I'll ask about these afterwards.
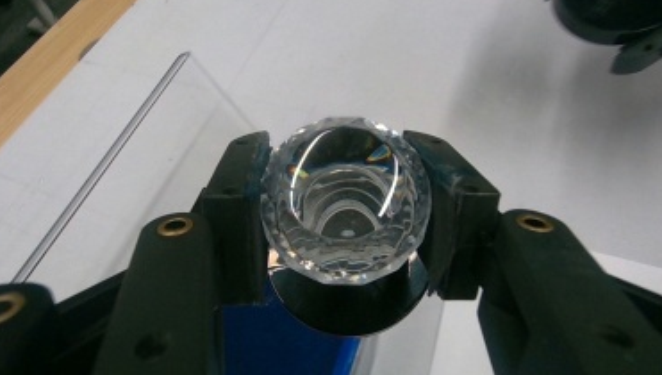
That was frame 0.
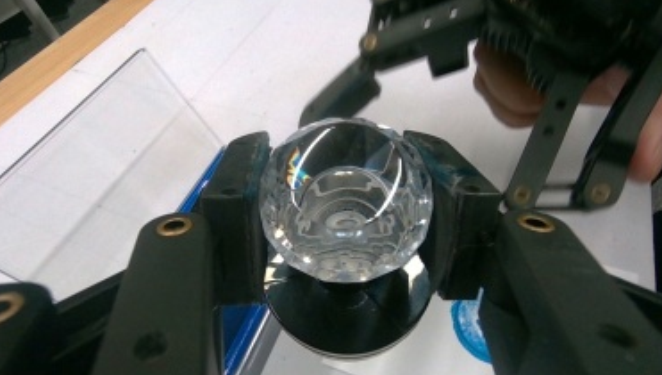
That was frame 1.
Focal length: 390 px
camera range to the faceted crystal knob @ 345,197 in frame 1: 80 millimetres
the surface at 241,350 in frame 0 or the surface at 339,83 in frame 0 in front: the surface at 241,350 in frame 0
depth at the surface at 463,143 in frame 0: 255 millimetres
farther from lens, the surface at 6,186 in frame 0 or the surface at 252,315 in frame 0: the surface at 6,186 in frame 0
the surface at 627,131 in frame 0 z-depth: 249 millimetres
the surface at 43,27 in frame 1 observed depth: 1430 millimetres
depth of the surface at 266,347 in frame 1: 207 millimetres
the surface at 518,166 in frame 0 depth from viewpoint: 243 millimetres
